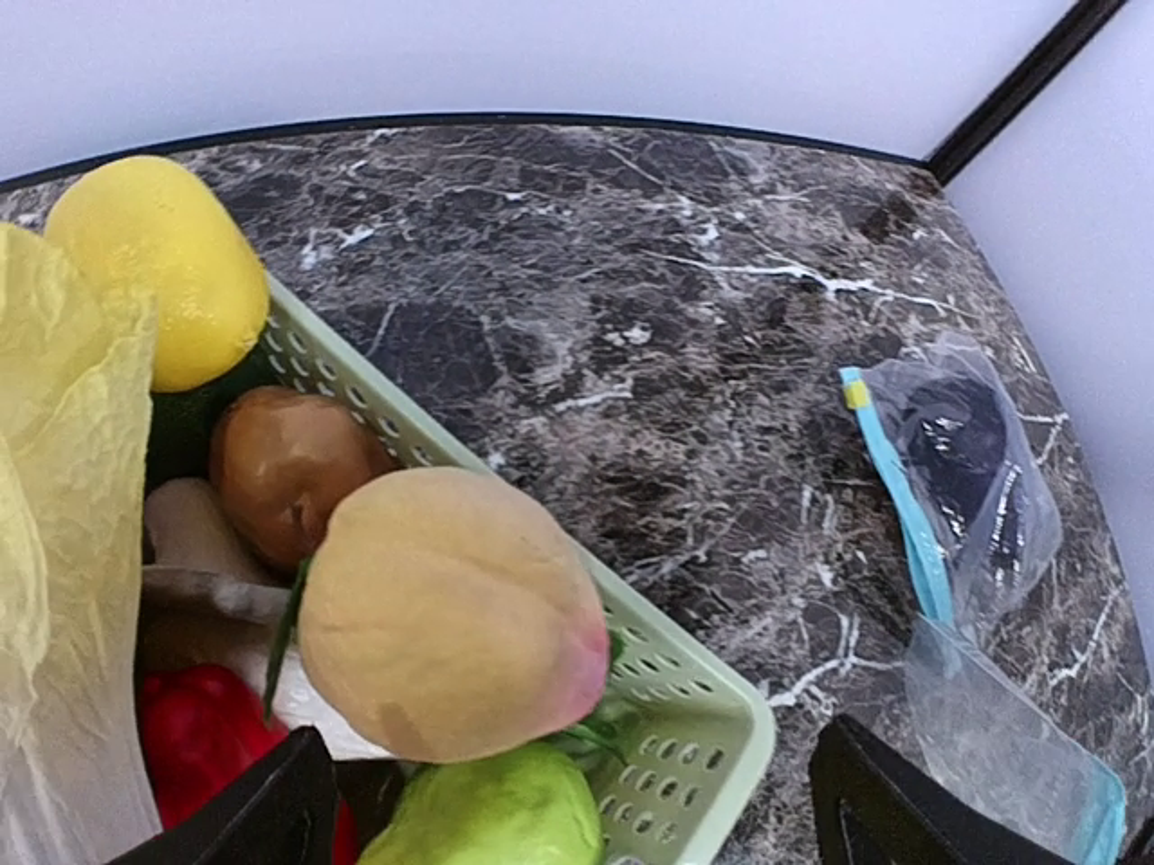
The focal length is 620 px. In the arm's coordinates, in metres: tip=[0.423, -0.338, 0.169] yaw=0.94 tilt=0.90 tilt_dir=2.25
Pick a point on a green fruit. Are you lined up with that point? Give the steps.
Green fruit: at (518, 806)
Spot straight below the gripper: (512, 746)
Error right in the image ≈ 0.009 m
Error up in the image ≈ -0.021 m
Image right, in the arm's axes = (cos(yaw), sin(yaw)) = (cos(0.94), sin(0.94)) = (0.590, 0.808)
Image up, in the arm's axes = (-sin(yaw), cos(yaw)) = (-0.808, 0.590)
Move = error right × image right + error up × image up = 0.009 × (0.590, 0.808) + (-0.021) × (-0.808, 0.590) = (0.022, -0.005) m
Goal = tip + move = (0.423, -0.338) + (0.022, -0.005) = (0.445, -0.343) m
Length of the move = √(0.022² + (-0.005)²) = 0.023 m
Lined up (within 0.02 m)? 0.023 ≥ 0.02, so no
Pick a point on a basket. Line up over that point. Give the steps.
Basket: at (698, 748)
Spot straight below the gripper: (512, 746)
Error right in the image ≈ 0.075 m
Error up in the image ≈ -0.007 m
Image right, in the arm's axes = (cos(yaw), sin(yaw)) = (cos(0.94), sin(0.94)) = (0.590, 0.808)
Image up, in the arm's axes = (-sin(yaw), cos(yaw)) = (-0.808, 0.590)
Move = error right × image right + error up × image up = 0.075 × (0.590, 0.808) + (-0.007) × (-0.808, 0.590) = (0.050, 0.056) m
Goal = tip + move = (0.423, -0.338) + (0.050, 0.056) = (0.473, -0.282) m
Length of the move = √(0.050² + 0.056²) = 0.075 m
Lined up before moving (within 0.02 m)? 0.075 ≥ 0.02, so no
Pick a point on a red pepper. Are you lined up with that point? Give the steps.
Red pepper: at (199, 712)
Spot straight below the gripper: (512, 746)
Error right in the image ≈ -0.081 m
Error up in the image ≈ 0.000 m
Image right, in the arm's axes = (cos(yaw), sin(yaw)) = (cos(0.94), sin(0.94)) = (0.590, 0.808)
Image up, in the arm's axes = (-sin(yaw), cos(yaw)) = (-0.808, 0.590)
Move = error right × image right + error up × image up = -0.081 × (0.590, 0.808) + 0.000 × (-0.808, 0.590) = (-0.048, -0.065) m
Goal = tip + move = (0.423, -0.338) + (-0.048, -0.065) = (0.375, -0.403) m
Length of the move = √((-0.048)² + (-0.065)²) = 0.081 m
Lined up (within 0.02 m)? 0.081 ≥ 0.02, so no
